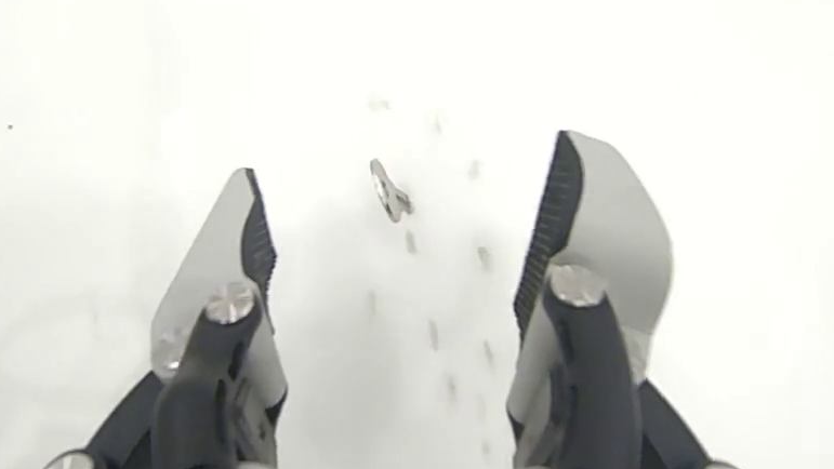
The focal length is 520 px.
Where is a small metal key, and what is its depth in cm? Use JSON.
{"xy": [392, 187], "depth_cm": 17.7}
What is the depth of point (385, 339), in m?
0.164
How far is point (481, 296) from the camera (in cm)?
16.8
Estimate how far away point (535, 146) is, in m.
0.183
